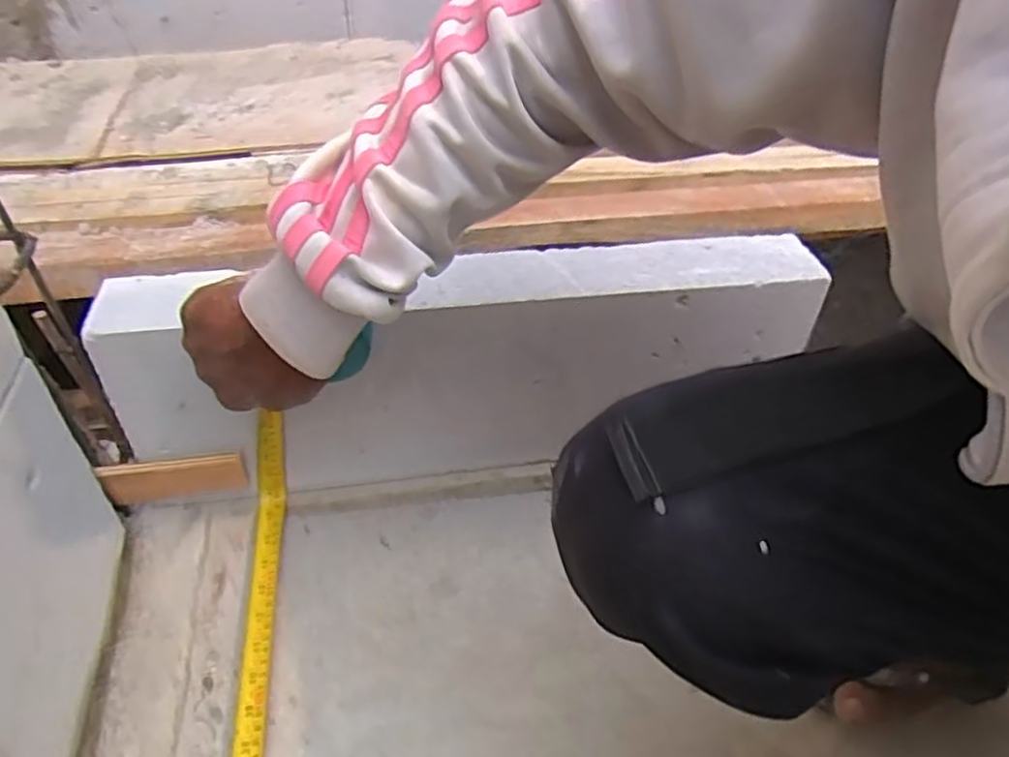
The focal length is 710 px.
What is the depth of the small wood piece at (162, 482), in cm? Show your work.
Endpoints: (102, 487), (247, 473)
Actual span ~ 12.6 cm
Span in the image = sqrt((247 - 102)**2 + (487 - 473)**2) = 146 px
Depth = focal length * actual span / span in the image = 710 * 12.6 / 146 = 61.3 cm
